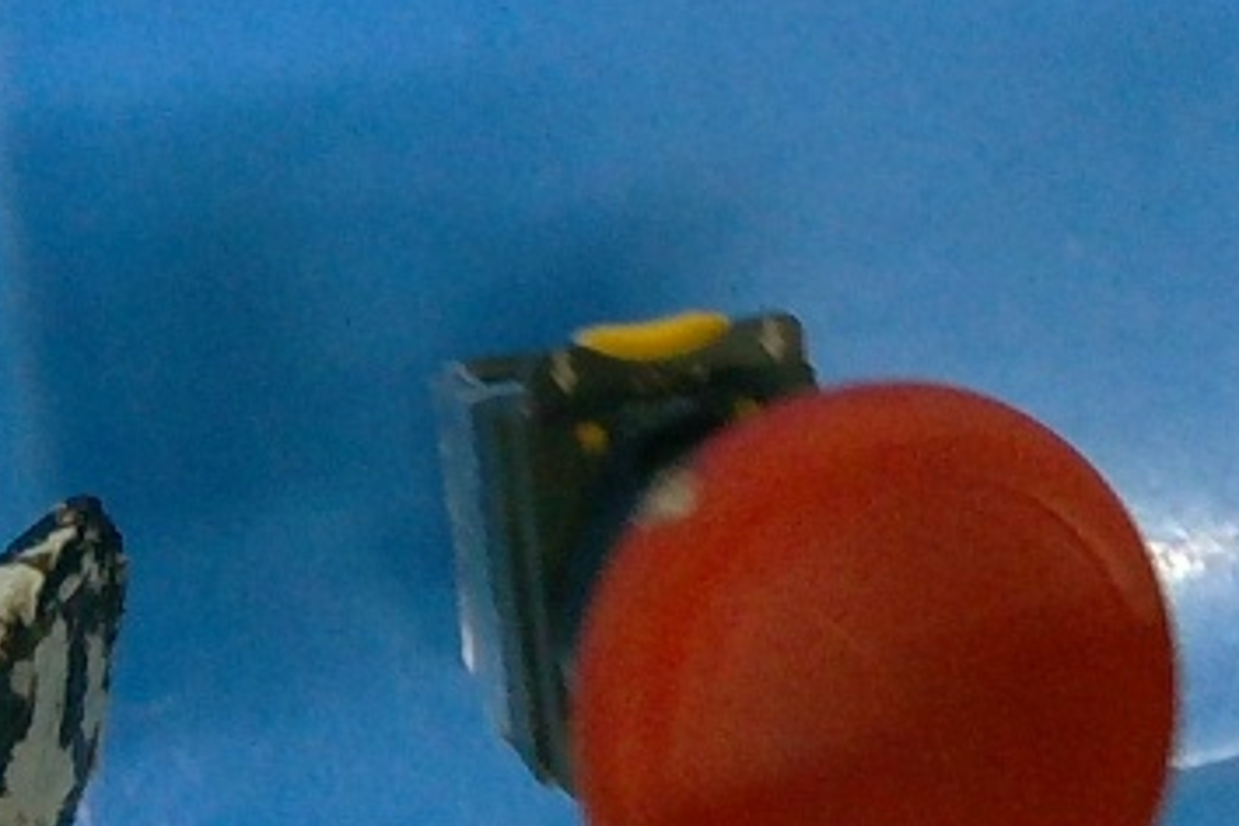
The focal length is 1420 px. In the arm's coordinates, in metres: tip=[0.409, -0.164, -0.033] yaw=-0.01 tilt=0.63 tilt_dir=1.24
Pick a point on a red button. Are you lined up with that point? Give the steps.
Red button: pixel (873, 743)
Where the gripper would land if lowered straight down: (718, 549)
Offset right in the picture ≈ 0.002 m
Offset up in the picture ≈ -0.008 m
Picture right, in the arm's axes = (cos(yaw), sin(yaw)) = (cos(-0.01), sin(-0.01)) = (1.000, -0.010)
Picture up, in the arm's axes = (-sin(yaw), cos(yaw)) = (0.010, 1.000)
Move = offset right × picture right + offset up × picture up = 0.002 × (1.000, -0.010) + (-0.008) × (0.010, 1.000) = (0.002, -0.008) m
Target = tip + move = (0.409, -0.164) + (0.002, -0.008) = (0.411, -0.172) m
Length of the move = √(0.002² + (-0.008)²) = 0.008 m
Lined up (within 0.02 m)? 0.008 < 0.02, so yes
